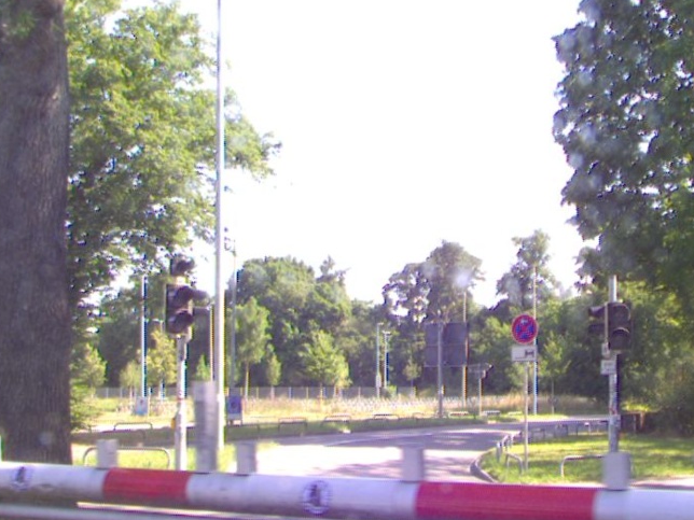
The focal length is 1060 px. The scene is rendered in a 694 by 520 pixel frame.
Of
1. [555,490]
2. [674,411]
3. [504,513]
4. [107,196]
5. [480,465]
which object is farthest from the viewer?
[674,411]

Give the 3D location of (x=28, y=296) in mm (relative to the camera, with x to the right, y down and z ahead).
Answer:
(-3099, 355, 10429)

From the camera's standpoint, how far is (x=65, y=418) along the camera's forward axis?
10567mm

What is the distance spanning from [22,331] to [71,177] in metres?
1.61

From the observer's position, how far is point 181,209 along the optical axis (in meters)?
29.9

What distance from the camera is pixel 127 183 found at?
2945 cm

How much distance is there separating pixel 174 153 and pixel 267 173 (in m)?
4.10

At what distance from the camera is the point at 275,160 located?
32978 millimetres

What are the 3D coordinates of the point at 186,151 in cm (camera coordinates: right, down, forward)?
(-411, -266, 2794)

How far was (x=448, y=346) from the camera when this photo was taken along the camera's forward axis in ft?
175

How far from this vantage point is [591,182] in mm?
36042

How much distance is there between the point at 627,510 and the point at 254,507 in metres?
5.60

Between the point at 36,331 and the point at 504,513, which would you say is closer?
the point at 36,331

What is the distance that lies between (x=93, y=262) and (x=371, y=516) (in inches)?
685

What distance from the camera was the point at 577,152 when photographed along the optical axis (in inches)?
1415

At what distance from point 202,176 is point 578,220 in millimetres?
14360

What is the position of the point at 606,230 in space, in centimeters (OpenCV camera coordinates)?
(983, -103, 3999)

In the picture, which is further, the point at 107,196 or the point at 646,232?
the point at 646,232

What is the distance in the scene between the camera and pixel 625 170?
35432mm

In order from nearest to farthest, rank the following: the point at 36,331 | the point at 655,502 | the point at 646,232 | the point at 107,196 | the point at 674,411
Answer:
1. the point at 36,331
2. the point at 655,502
3. the point at 107,196
4. the point at 674,411
5. the point at 646,232

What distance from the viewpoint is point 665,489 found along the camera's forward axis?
18510mm

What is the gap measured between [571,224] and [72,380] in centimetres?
3011
